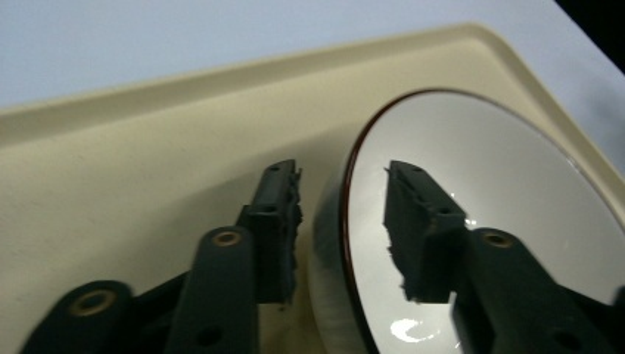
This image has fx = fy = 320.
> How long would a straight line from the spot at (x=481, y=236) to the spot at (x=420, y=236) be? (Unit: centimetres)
1.2 centimetres
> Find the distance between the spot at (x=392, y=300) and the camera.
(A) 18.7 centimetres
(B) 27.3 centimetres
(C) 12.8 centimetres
C
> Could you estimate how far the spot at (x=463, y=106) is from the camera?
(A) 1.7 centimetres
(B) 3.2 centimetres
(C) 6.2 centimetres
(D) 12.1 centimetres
D
